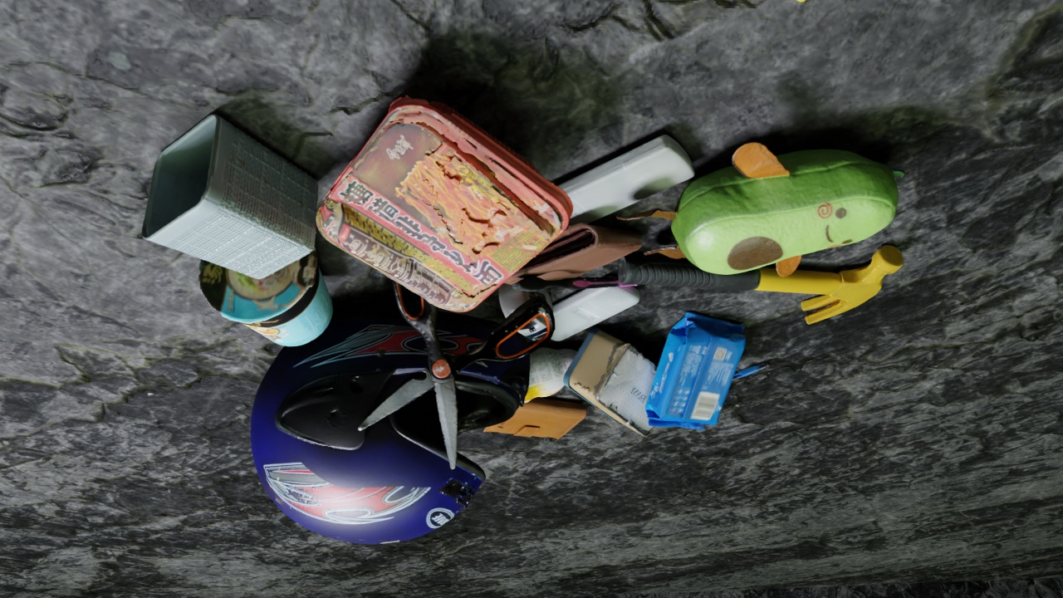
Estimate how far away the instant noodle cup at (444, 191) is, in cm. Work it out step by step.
Edge pixels: (365, 142), (532, 259)
True span across the line of sight: about 17.0 cm
Apparent span = sqrt((532 - 365)^2 + (259 - 142)^2) = 204 px
Focal length: about 760 px
Distance = focal length * true span / apparent span = 760 * 17.0 / 204 = 63.3 cm
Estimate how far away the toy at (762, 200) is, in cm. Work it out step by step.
Edge pixels: (625, 218), (864, 240)
True span across the line of sight: about 21.7 cm
Apparent span = sqrt((864 - 625)^2 + (240 - 218)^2) = 240 px
Distance = focal length * true span / apparent span = 760 * 21.7 / 240 = 68.7 cm
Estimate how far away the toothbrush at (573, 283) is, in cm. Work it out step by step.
Edge pixels: (511, 286), (634, 284)
True span across the line of sight: about 12.8 cm
Apparent span = sqrt((634 - 511)^2 + (286 - 284)^2) = 123 px
Distance = focal length * true span / apparent span = 760 * 12.8 / 123 = 79.1 cm
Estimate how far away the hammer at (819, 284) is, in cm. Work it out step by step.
Edge pixels: (618, 279), (903, 263)
True span across the line of sight: about 31.3 cm
Apparent span = sqrt((903 - 618)^2 + (279 - 263)^2) = 285 px
Distance = focal length * true span / apparent span = 760 * 31.3 / 285 = 83.5 cm
